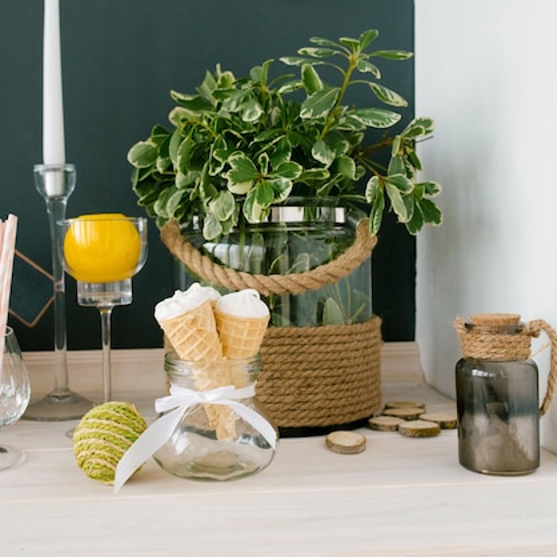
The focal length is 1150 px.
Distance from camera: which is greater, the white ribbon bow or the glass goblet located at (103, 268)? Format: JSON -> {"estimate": "glass goblet"}
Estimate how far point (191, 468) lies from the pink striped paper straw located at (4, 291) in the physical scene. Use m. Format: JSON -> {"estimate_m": 0.238}
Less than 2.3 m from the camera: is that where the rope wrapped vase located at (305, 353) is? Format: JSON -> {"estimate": true}
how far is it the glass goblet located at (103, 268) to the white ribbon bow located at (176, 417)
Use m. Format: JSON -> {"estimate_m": 0.233}
